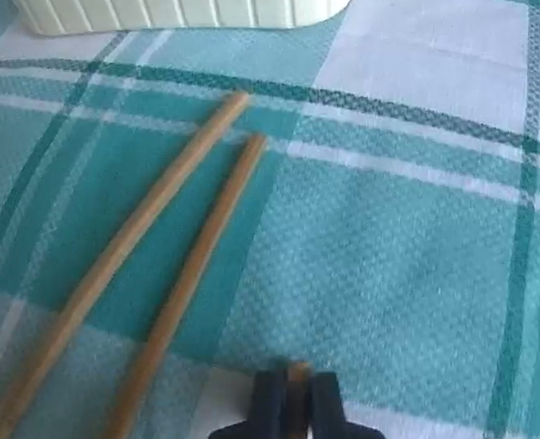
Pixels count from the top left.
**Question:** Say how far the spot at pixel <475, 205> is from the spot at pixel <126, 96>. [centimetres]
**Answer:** 13.0

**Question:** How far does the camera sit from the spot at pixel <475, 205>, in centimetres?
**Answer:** 14.1

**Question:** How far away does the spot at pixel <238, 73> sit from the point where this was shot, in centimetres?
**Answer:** 17.6

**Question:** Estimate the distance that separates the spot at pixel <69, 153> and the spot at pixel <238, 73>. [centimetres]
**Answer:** 6.8

